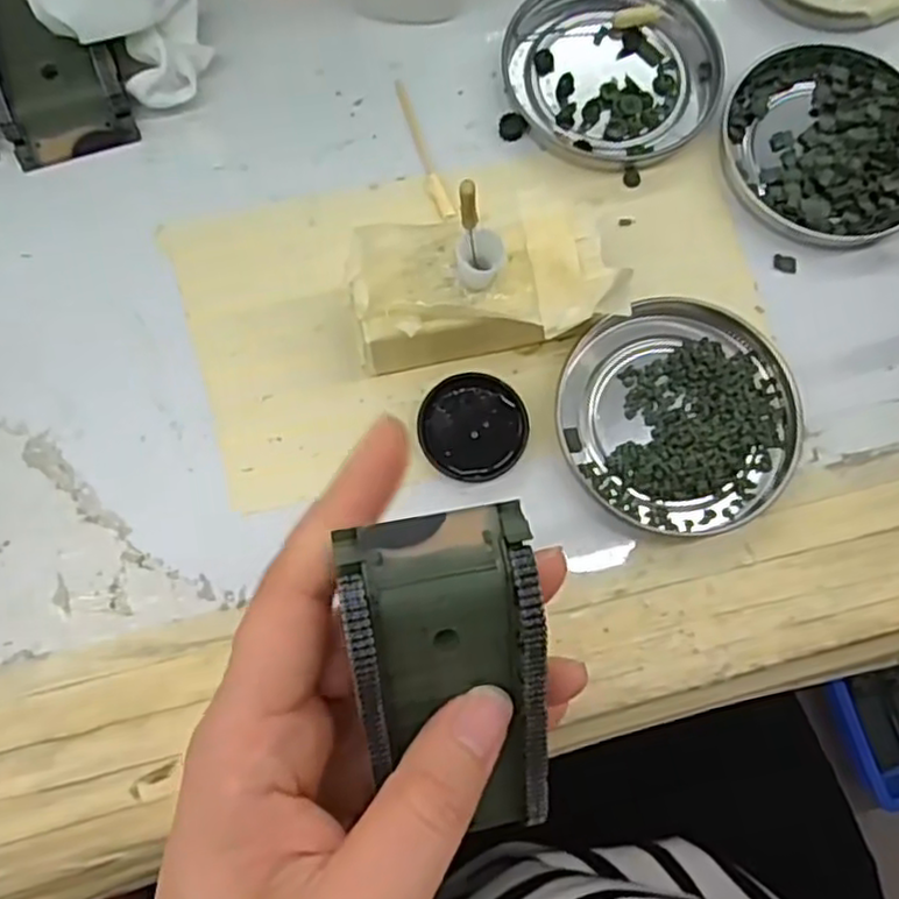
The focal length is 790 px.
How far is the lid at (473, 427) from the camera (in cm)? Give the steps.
Endpoints: (416, 427), (529, 427)
Physical size ≈ 3.7 cm
Size in the image = 529 - 416 = 113 px
Distance = focal length * physical size / size in the image = 790 * 3.7 / 113 = 25.9 cm
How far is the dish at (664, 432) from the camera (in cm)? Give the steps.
Endpoints: (556, 416), (803, 418)
Physical size ≈ 8.2 cm
Size in the image = sqrt((803 - 556)^2 + (418 - 416)^2) = 247 px
Distance = focal length * physical size / size in the image = 790 * 8.2 / 247 = 26.2 cm
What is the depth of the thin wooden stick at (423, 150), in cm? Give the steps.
Endpoints: (395, 85), (450, 219)
Physical size ≈ 5.3 cm
Size in the image = sqrt((450 - 395)^2 + (219 - 85)^2) = 145 px
Distance = focal length * physical size / size in the image = 790 * 5.3 / 145 = 28.9 cm
